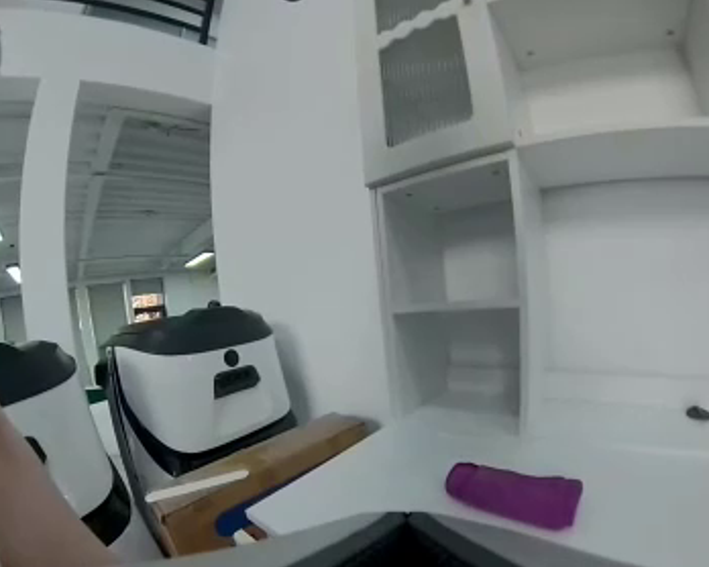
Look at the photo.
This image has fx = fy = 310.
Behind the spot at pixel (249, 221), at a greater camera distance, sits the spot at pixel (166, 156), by 4 feet.
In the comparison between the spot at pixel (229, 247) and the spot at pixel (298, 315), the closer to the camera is the spot at pixel (298, 315).
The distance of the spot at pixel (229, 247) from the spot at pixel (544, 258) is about 5 feet.
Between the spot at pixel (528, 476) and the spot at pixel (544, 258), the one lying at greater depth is the spot at pixel (544, 258).
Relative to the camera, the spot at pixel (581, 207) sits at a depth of 2 feet.
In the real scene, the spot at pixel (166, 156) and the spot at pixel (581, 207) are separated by 10 feet, point to point.
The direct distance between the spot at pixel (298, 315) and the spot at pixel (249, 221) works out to 2 feet.
